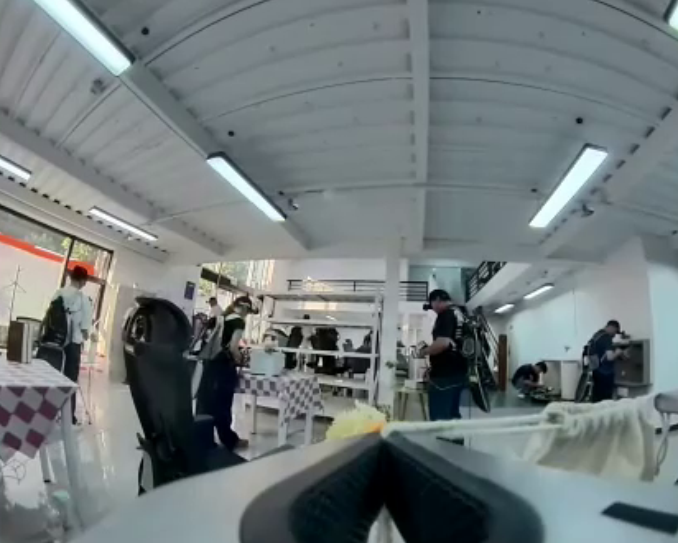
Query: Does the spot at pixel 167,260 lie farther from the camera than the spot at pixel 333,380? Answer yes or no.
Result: Yes.
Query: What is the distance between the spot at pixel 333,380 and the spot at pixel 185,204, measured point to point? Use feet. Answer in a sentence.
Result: The spot at pixel 185,204 lies at a distance from the spot at pixel 333,380 of about 10.9 feet.
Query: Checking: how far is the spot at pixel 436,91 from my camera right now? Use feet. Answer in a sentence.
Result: Along the camera's viewing axis, the spot at pixel 436,91 is 5.2 feet out.
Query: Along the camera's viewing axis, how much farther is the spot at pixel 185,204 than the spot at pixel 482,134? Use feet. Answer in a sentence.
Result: The spot at pixel 185,204 is farther from the camera than the spot at pixel 482,134 by 5.4 feet.
